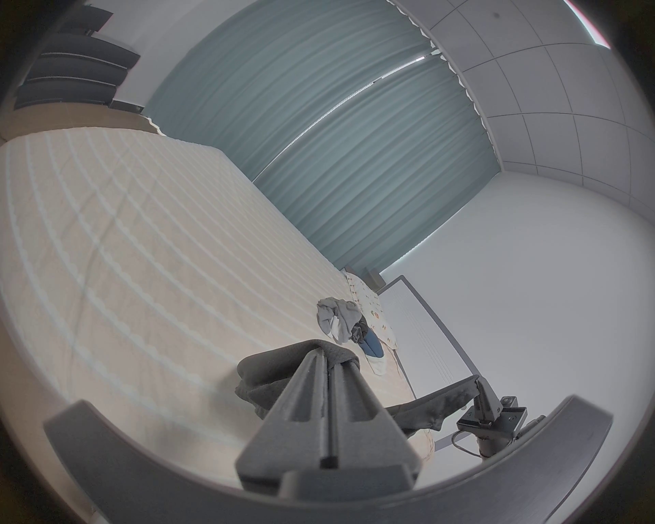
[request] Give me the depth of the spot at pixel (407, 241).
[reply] 1.94 m
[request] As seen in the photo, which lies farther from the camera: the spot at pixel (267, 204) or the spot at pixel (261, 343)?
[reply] the spot at pixel (267, 204)
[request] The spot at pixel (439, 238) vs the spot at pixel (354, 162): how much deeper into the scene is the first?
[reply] 0.25 m
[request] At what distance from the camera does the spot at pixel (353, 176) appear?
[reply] 1.58 m
